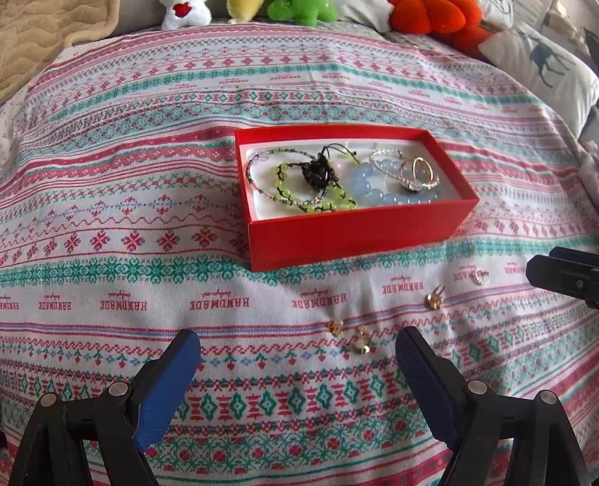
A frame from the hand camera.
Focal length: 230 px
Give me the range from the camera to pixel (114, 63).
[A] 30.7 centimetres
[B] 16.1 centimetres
[A] 30.7 centimetres
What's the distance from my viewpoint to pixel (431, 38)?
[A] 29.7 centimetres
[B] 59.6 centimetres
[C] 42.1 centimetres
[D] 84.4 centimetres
[B] 59.6 centimetres
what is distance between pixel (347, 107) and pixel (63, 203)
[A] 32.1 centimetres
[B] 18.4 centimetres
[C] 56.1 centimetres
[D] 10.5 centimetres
[A] 32.1 centimetres
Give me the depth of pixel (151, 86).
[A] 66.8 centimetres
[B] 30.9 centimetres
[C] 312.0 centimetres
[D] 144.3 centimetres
[B] 30.9 centimetres
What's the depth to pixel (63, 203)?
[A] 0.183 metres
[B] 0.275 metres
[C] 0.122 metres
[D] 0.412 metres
[A] 0.183 metres
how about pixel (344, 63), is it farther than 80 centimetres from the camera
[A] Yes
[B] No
[B] No
